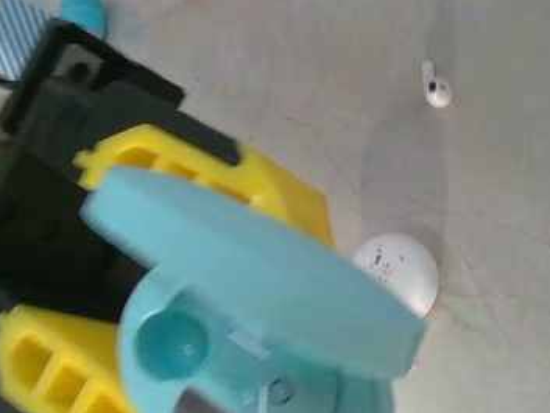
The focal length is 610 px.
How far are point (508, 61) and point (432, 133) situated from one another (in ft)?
0.17

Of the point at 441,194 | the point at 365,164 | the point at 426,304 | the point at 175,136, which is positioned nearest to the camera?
the point at 175,136

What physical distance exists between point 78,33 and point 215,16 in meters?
0.35

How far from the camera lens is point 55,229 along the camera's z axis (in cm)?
16.5

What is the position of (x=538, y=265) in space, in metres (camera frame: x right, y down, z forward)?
(0.119, 0.027, 0.286)

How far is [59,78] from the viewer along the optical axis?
15.1cm

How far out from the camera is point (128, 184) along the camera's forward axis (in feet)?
0.30

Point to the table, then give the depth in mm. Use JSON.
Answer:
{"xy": [549, 158], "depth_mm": 294}

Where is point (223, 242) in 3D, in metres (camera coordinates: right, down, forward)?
(-0.007, 0.005, 0.081)

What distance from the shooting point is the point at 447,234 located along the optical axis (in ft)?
1.04

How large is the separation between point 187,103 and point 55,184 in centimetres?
34.0

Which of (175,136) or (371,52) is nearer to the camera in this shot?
(175,136)

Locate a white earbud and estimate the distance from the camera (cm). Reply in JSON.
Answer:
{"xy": [437, 84], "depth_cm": 32.8}

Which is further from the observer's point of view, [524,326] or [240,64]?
[240,64]

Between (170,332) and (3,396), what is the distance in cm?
4.6

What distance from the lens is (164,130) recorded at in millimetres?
135

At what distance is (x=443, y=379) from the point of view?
0.30 meters

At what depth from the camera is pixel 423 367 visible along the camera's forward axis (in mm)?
310

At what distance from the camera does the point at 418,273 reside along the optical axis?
0.30 m
